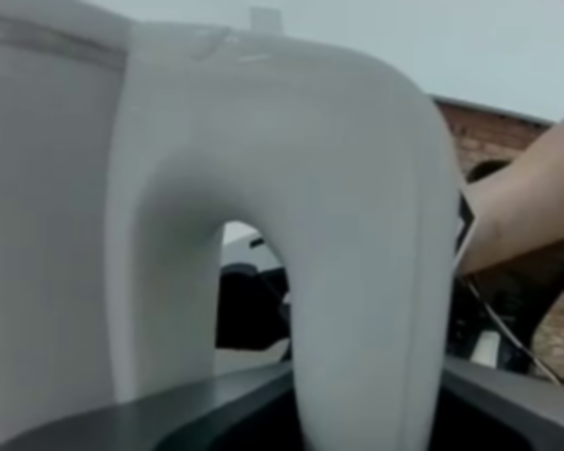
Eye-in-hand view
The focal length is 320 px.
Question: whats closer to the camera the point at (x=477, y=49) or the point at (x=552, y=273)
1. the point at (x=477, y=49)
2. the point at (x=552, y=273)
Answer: 2.

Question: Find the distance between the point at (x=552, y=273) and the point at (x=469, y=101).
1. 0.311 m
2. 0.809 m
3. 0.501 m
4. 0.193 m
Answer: 2.

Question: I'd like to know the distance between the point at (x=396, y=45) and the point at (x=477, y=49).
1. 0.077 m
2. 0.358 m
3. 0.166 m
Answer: 2.

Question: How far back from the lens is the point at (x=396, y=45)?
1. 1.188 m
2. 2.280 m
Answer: 1.

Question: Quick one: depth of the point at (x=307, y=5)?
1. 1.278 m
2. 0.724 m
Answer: 1.

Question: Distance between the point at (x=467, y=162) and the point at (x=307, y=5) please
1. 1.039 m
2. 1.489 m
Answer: 1.

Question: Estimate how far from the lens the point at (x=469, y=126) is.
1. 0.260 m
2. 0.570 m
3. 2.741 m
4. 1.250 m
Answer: 4.

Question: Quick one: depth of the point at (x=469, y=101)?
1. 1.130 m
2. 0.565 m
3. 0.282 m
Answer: 1.

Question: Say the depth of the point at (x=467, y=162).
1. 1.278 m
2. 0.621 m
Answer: 1.

